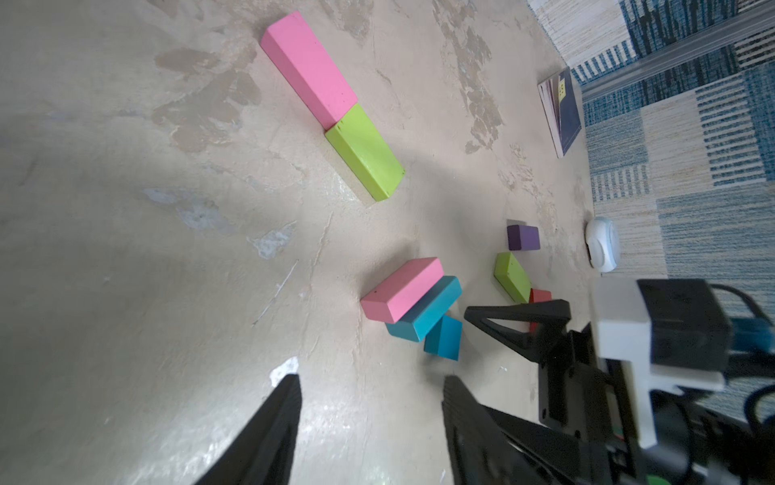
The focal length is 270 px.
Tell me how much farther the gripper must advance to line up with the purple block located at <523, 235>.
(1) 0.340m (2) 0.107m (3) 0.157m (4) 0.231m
(4) 0.231m
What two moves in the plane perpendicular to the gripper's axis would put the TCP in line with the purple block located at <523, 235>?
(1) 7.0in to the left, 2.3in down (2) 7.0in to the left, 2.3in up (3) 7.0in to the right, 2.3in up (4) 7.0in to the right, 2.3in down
(4) 7.0in to the right, 2.3in down
